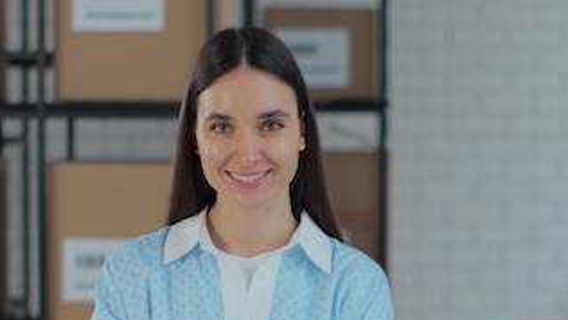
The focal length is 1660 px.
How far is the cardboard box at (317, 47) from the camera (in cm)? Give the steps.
Edge pixels: (262, 24), (380, 24)
Physical size ≈ 33.5 cm
Apparent size = 380 − 262 = 118 px
Distance from the camera = focal length × physical size / apparent size = 1660 × 33.5 / 118 = 471.3 cm
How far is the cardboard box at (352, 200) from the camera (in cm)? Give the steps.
Edge pixels: (377, 151), (379, 263)
Physical size ≈ 27.9 cm
Apparent size = √((379 − 377)² + (263 − 151)²) = 112 px
Distance from the camera = focal length × physical size / apparent size = 1660 × 27.9 / 112 = 413.5 cm
